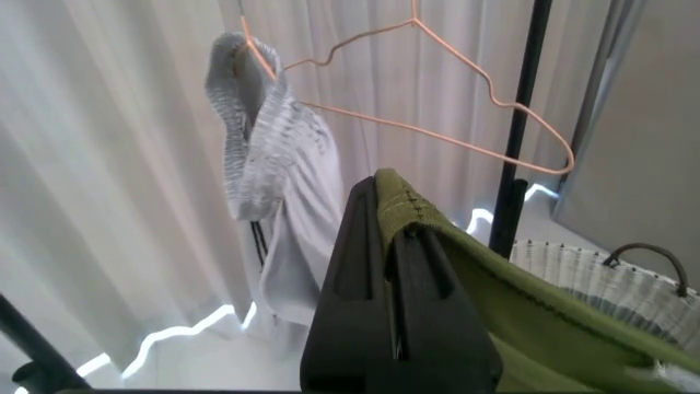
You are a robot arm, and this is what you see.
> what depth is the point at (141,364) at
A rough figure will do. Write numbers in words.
One hundred twenty centimetres.
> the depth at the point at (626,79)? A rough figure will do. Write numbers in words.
One hundred twenty-seven centimetres.
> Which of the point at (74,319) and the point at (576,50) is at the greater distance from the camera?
The point at (576,50).
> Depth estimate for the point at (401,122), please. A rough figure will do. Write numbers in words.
One hundred twenty-two centimetres.
